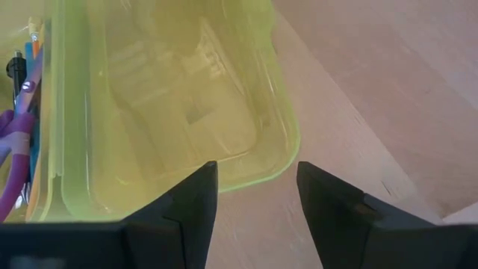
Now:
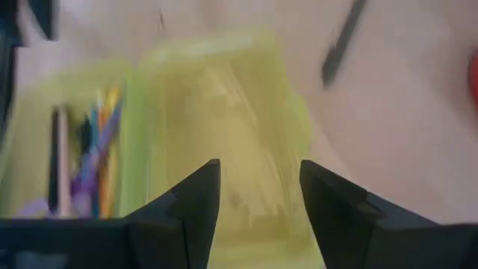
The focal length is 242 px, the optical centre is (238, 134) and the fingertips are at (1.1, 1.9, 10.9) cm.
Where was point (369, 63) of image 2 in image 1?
out of view
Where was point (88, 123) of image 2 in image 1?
[21, 59]
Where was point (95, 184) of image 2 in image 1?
[33, 119]
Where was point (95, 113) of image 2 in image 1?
[29, 46]
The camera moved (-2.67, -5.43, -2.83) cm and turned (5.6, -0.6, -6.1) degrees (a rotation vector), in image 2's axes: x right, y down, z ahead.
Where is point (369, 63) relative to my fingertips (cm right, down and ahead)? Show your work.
Match in image 1: out of view, so can't triangulate
Depth by eye ≈ 21.6 cm
Right of the camera = (x - centre x) · depth / focal length = (369 - 238) · 21.6 / 242 = 11.7 cm
Down from the camera = (y - centre y) · depth / focal length = (63 - 134) · 21.6 / 242 = -6.3 cm
From the fingertips = (right, down, depth) - fingertips = (11.7, -6.3, 21.6) - (1.1, 1.9, 10.9) = (10.6, -8.2, 10.7) cm
Is that point where the fingertips would close? no
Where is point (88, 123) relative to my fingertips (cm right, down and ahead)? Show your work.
Match in image 1: (21, 59)
Lens distortion: small
Corrected for the turn = (21, 59) rotated by (-5.6, 0.6, 6.1) degrees = (39, 63)
Parallax in y = 63 - 123 = -60 px
Pixels from centre = 63 - 134 = -71 px
Depth = (focal length · move down - pixels from centre · move ahead) / parallax = (242 · (-5.43) - (-71) · (-2.83)) / (-60) = (-1314.06 - 200.93) / (-60) = -1514.99 / (-60) = 25.2 cm
Right of the camera ≈ -15.8 cm
Down from the camera ≈ -1.1 cm
From the fingertips = (right, down, depth) - fingertips = (-15.8, -1.1, 25.2) - (1.1, 1.9, 10.9) = (-16.9, -3.0, 14.3) cm
Is that point where the fingertips would close? no
